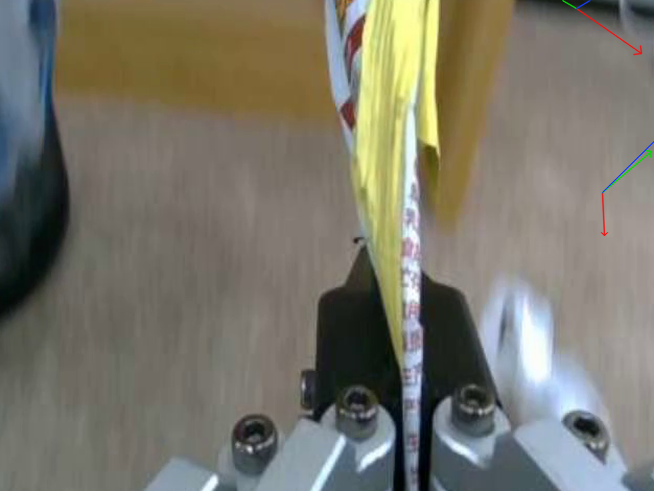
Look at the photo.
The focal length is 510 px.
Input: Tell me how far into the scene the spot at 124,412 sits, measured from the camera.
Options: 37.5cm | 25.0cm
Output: 37.5cm
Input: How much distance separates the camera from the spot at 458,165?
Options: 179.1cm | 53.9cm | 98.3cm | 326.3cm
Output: 53.9cm
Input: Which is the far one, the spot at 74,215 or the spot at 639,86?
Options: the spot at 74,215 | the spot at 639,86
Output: the spot at 639,86
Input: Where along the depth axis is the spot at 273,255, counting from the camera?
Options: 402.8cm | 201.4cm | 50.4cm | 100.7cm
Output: 50.4cm
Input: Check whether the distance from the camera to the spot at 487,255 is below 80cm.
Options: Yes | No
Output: Yes
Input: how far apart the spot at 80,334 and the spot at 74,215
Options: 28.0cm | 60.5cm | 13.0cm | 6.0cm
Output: 13.0cm
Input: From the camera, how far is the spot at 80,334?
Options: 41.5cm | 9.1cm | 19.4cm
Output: 41.5cm
